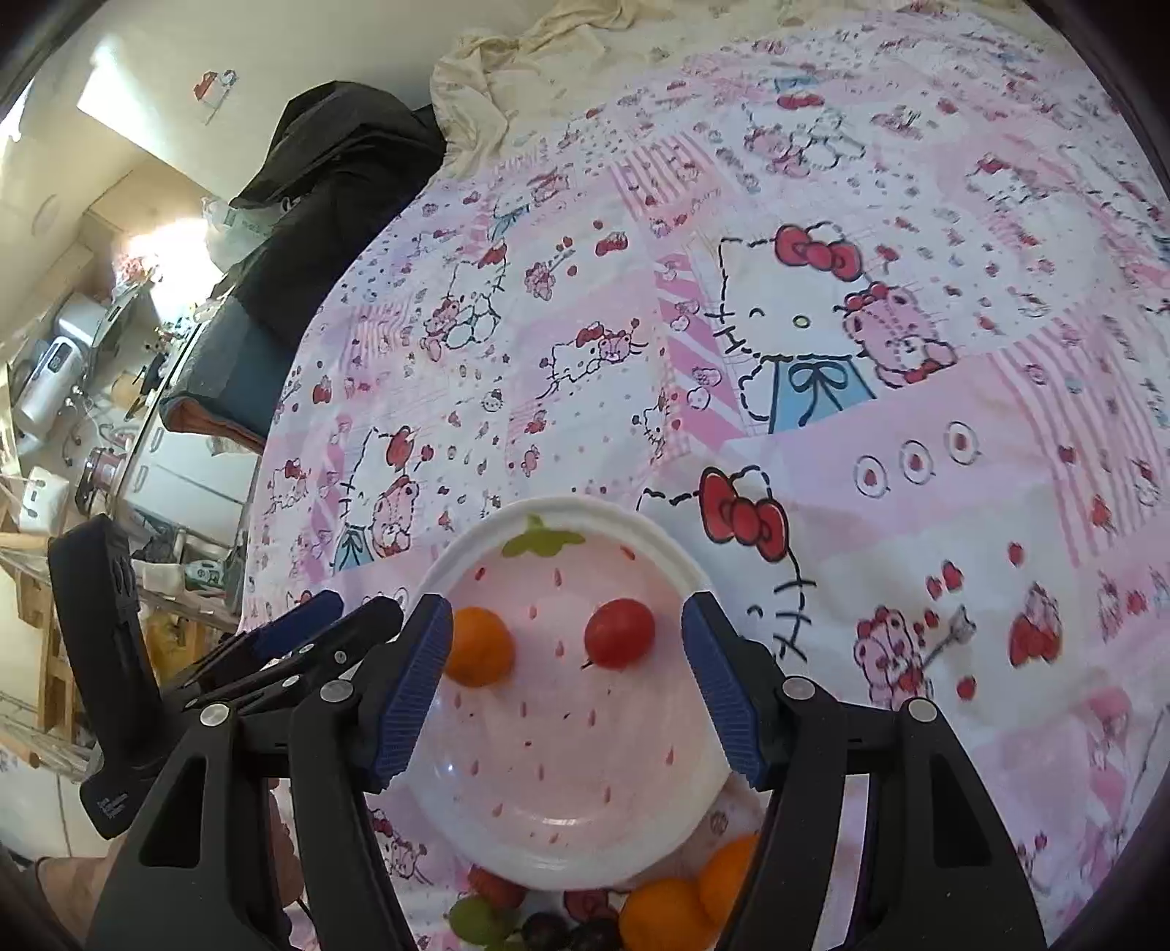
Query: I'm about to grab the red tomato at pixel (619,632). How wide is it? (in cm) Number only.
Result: 3.0
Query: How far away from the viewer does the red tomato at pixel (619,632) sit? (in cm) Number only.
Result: 18.5
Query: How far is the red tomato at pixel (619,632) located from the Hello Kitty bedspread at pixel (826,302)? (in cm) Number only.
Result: 18.7
